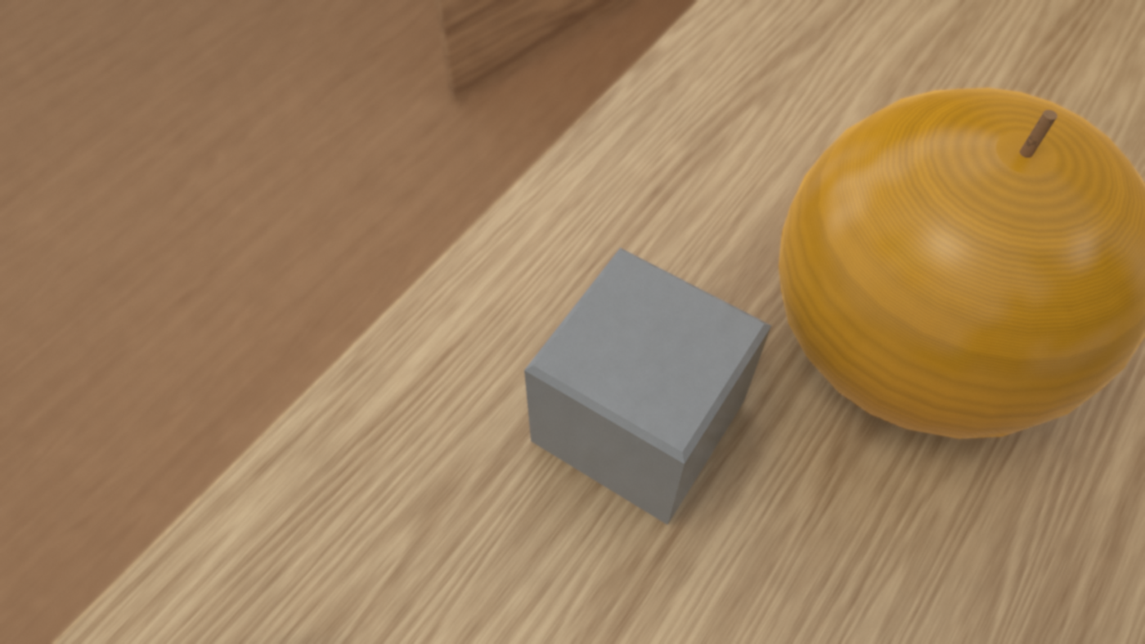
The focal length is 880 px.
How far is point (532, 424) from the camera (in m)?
0.208
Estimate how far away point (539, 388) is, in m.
0.189
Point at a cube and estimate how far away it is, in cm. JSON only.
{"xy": [642, 382], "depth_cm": 18.3}
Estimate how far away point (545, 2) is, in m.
1.280
